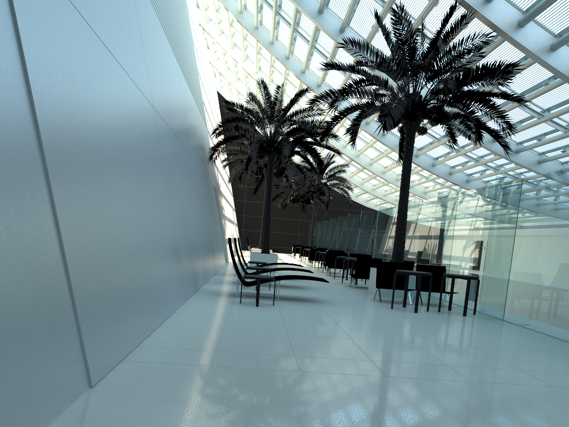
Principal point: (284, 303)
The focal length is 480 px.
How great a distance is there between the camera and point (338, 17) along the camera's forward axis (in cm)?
1682

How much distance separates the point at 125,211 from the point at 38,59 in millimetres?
1947

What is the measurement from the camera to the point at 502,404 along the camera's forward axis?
3.98m

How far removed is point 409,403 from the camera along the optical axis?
3805mm

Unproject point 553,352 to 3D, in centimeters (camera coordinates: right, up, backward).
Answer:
(357, -64, -643)

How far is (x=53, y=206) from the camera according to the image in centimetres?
341

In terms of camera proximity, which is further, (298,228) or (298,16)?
(298,228)

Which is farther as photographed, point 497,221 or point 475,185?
point 475,185

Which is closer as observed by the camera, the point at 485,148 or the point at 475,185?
the point at 485,148

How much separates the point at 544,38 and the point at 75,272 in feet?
40.7

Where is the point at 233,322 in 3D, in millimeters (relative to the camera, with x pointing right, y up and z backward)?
(-713, -259, -6794)

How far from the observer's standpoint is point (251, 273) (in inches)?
494

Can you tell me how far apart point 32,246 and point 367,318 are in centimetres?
595

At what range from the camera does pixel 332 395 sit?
12.7 feet

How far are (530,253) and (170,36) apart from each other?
9975 millimetres

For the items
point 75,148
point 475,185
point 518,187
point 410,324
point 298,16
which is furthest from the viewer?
point 475,185

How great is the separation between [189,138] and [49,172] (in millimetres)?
10228

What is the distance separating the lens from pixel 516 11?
11.2 metres

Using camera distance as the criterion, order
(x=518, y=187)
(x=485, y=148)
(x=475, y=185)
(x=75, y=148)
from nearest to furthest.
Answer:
(x=75, y=148) < (x=518, y=187) < (x=485, y=148) < (x=475, y=185)

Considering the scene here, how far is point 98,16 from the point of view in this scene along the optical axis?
538 cm

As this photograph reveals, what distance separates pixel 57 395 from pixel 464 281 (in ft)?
32.0

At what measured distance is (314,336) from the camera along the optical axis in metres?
6.21

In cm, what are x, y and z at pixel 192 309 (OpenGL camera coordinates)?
(-144, -10, -758)
